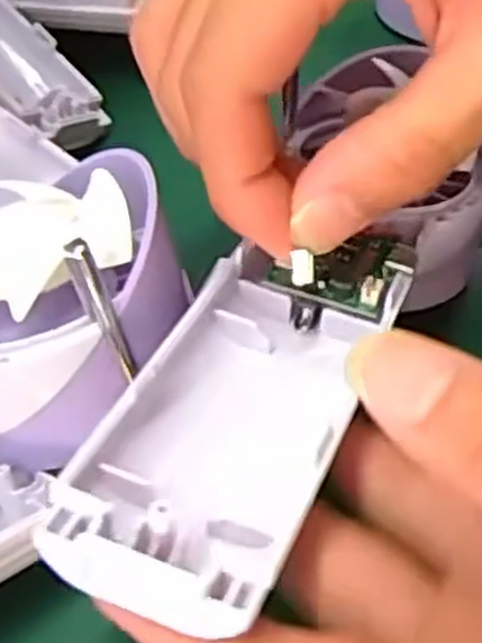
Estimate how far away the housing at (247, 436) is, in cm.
17.3
